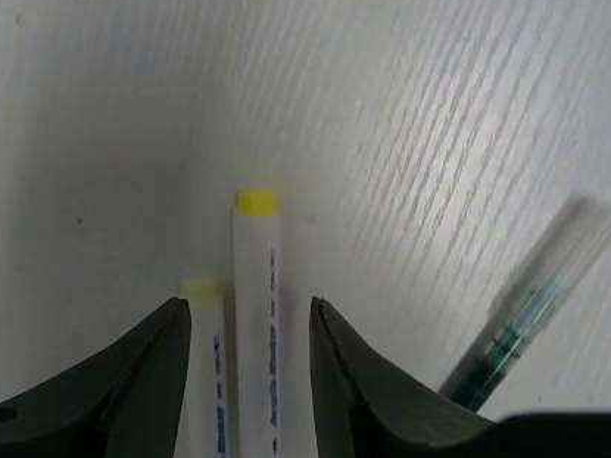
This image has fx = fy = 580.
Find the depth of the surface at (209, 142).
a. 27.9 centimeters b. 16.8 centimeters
b
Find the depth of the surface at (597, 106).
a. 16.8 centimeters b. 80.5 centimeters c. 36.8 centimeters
a
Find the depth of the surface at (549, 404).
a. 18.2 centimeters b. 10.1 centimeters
a
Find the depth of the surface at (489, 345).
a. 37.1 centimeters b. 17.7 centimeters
b
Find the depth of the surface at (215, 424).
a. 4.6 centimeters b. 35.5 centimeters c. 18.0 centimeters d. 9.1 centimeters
c
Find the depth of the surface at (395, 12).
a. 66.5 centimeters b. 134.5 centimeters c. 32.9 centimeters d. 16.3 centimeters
d
